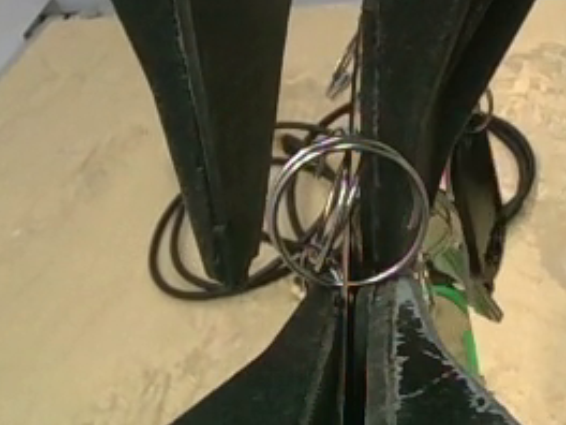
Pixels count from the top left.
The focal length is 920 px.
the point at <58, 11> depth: 40.3 inches
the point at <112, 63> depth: 33.6 inches
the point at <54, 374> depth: 23.4 inches
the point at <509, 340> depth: 19.9 inches
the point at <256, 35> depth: 5.8 inches
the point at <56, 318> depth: 24.7 inches
